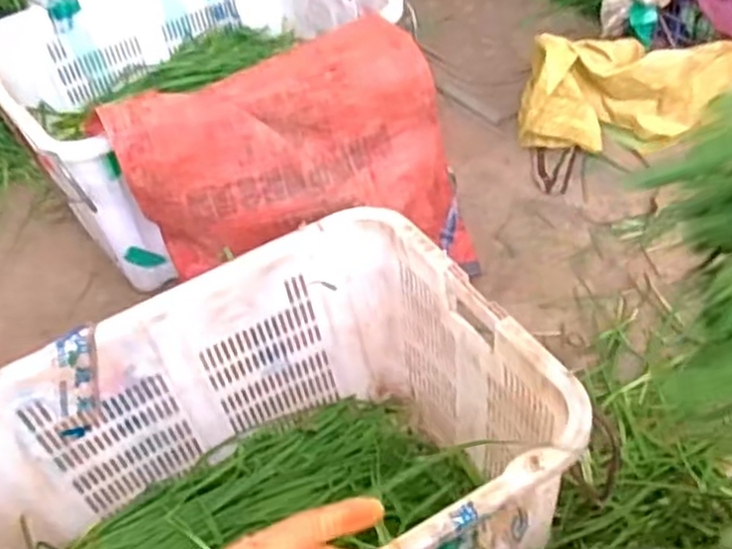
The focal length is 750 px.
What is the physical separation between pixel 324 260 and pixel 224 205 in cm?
30.9

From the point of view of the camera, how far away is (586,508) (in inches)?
39.98

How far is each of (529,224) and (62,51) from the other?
987mm

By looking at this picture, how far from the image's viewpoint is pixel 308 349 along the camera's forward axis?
3.701ft

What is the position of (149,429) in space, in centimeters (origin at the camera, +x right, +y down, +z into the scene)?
(-30.6, 22.1, 105.4)

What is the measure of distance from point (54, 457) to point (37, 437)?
0.047 m

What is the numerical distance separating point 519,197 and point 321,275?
688 mm

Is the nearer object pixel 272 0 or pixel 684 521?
pixel 684 521

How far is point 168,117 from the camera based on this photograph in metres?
1.190

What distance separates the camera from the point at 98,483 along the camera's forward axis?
104.8 cm

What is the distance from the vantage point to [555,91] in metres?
1.562

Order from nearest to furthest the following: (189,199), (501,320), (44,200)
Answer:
1. (501,320)
2. (189,199)
3. (44,200)

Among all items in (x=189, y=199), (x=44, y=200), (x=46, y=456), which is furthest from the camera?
(x=44, y=200)

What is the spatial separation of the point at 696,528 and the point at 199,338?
707 millimetres

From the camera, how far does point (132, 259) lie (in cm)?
136.5

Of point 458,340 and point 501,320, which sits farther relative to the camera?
point 458,340

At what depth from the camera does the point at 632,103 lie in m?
1.651

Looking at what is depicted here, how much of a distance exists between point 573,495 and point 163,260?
84.3 centimetres

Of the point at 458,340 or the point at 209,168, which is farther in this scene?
the point at 209,168

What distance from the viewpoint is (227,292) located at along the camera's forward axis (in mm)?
989

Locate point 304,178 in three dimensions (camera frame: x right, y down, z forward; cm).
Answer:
(-10.3, -15.8, 130.9)

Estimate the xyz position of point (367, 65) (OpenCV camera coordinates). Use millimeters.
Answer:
(5, -340, 1298)

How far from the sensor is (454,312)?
37.39 inches
